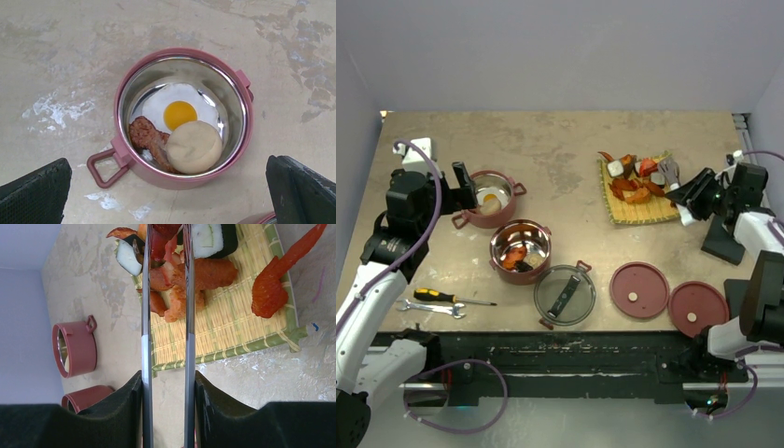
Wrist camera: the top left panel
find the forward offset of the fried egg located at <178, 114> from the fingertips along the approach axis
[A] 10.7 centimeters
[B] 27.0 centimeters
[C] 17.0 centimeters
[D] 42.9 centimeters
[C]
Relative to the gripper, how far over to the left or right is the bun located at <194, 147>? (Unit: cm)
right by 1.0 centimeters
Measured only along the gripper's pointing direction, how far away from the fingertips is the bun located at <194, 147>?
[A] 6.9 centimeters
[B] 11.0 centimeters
[B]
